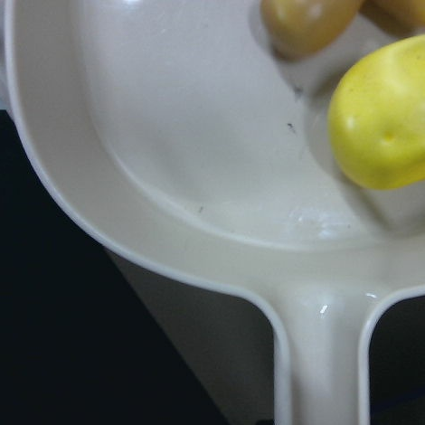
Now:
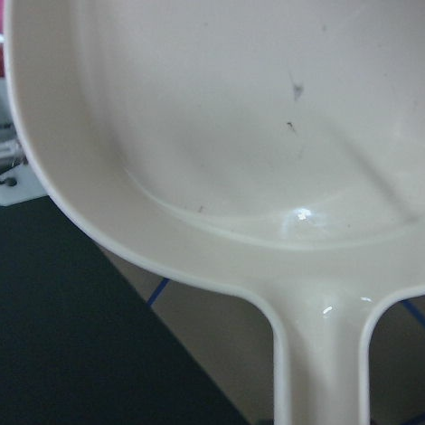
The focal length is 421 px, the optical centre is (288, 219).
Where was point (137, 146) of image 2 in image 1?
out of view
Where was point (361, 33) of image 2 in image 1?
out of view
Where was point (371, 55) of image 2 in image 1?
out of view
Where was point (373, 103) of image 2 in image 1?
out of view
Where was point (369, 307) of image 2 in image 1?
moved
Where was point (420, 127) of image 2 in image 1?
out of view
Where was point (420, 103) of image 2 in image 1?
out of view
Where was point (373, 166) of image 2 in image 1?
out of view
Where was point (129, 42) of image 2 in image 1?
out of view
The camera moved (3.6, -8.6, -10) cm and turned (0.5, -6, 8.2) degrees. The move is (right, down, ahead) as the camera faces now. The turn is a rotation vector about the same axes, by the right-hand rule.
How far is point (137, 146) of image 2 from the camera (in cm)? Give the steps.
Match in image 1: out of view, so can't triangulate
Depth by eye ≈ 19.0 cm
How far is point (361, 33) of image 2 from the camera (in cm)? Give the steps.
Match in image 1: out of view, so can't triangulate
Depth by eye ≈ 18.6 cm
